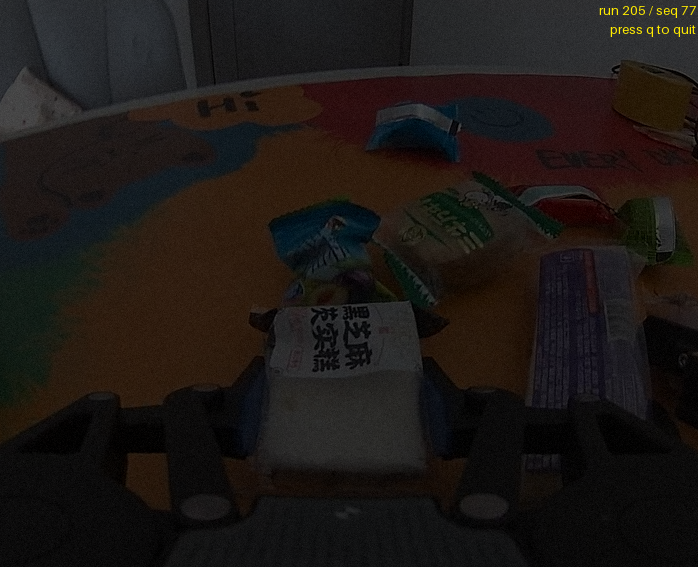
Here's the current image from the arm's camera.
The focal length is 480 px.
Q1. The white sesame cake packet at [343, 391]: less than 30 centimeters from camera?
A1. Yes

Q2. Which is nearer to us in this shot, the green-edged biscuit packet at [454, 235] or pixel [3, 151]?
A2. The green-edged biscuit packet at [454, 235]

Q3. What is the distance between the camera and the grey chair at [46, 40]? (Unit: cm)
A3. 61.4 centimeters

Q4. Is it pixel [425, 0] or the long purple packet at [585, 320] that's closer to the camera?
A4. The long purple packet at [585, 320]

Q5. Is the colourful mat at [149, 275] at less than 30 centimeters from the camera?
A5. Yes

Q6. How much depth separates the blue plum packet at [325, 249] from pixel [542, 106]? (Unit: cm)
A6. 20.0 centimeters

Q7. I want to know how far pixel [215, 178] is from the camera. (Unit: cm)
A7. 27.5 centimeters

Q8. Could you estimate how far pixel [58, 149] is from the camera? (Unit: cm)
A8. 31.7 centimeters

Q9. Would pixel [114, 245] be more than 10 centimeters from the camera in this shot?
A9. Yes

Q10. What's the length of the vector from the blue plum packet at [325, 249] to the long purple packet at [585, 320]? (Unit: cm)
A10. 10.0 centimeters

